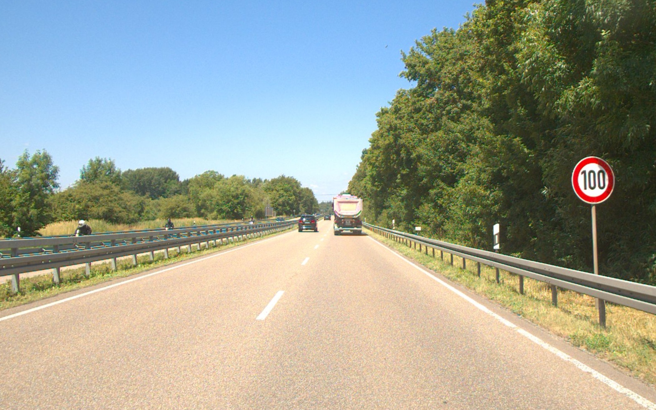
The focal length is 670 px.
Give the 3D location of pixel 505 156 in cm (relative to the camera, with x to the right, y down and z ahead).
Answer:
(476, -125, 1791)

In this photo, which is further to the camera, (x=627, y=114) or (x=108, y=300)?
(x=108, y=300)

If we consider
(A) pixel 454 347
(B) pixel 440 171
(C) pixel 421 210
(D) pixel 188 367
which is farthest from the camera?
(C) pixel 421 210

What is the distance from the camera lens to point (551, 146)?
52.7ft

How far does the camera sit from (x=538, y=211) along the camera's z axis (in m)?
18.8

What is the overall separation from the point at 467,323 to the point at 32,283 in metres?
10.3

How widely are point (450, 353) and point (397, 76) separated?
148 feet

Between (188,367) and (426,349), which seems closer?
(188,367)

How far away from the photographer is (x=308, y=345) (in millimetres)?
7990

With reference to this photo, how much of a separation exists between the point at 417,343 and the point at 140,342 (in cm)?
335

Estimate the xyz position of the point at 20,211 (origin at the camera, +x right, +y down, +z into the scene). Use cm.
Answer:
(-2069, 44, 4605)

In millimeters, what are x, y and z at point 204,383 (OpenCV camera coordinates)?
(-1132, 1559, 6181)

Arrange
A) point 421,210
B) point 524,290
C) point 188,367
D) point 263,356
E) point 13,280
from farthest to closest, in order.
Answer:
point 421,210, point 13,280, point 524,290, point 263,356, point 188,367

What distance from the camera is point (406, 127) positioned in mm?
47298

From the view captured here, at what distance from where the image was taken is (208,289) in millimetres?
14149

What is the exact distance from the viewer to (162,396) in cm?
575

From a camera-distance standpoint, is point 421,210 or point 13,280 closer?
point 13,280

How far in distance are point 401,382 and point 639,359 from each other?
8.81 feet

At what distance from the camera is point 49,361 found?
712 cm

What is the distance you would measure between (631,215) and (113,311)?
9776 millimetres

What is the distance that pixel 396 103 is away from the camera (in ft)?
168

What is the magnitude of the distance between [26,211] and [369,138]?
131ft

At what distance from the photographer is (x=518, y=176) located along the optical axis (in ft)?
60.5
